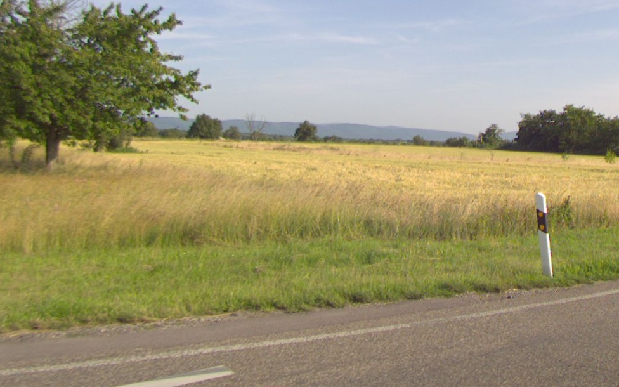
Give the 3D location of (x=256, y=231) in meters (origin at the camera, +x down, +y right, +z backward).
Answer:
(0.65, -0.89, -11.74)

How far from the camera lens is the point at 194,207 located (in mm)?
13388

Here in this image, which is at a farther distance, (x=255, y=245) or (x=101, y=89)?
(x=101, y=89)

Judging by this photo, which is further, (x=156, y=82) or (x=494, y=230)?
(x=156, y=82)

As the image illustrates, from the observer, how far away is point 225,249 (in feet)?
35.7

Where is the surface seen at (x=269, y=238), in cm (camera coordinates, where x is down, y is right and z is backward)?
(78, -67, -1166)

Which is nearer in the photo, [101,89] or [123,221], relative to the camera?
[123,221]

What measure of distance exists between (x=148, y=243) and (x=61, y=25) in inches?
709

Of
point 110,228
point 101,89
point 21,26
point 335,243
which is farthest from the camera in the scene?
point 101,89

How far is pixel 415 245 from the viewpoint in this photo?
10.5 meters

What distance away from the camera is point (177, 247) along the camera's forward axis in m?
11.2

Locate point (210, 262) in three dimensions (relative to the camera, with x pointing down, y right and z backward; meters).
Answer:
(0.97, -1.40, -9.77)

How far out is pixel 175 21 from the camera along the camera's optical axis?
1043 inches

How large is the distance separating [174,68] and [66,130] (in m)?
4.67

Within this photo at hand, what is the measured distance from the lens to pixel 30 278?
363 inches

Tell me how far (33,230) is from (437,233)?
6926 millimetres

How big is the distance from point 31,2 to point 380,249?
20.9m

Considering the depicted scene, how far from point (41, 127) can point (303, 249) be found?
18.5m

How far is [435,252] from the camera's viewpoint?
31.7ft

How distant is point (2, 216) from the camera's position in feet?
39.1

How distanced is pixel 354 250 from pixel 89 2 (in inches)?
875

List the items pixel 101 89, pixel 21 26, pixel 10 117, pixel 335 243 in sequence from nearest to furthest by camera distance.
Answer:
pixel 335 243
pixel 21 26
pixel 10 117
pixel 101 89

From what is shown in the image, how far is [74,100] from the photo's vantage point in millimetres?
24421
